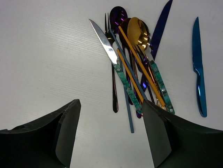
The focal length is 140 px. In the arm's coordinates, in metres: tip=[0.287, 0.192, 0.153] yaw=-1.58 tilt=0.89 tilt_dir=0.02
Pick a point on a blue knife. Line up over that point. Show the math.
Blue knife: at (198, 73)
Where the gripper would land: (114, 95)
Gap right in the picture ≈ 0.181 m
Gap up in the picture ≈ 0.045 m
Picture right, in the arm's axes = (cos(yaw), sin(yaw)) = (cos(-1.58), sin(-1.58)) = (-0.009, -1.000)
Picture up, in the arm's axes = (-sin(yaw), cos(yaw)) = (1.000, -0.009)
Move = gap right · picture right + gap up · picture up = 0.181 · (-0.009, -1.000) + 0.045 · (1.000, -0.009) = (0.043, -0.181) m
Goal = tip + move = (0.287, 0.192) + (0.043, -0.181) = (0.330, 0.011) m
Distance to move = √(0.043² + (-0.181)²) = 0.186 m
Already lined up (within 0.02 m)? 0.186 ≥ 0.02, so no
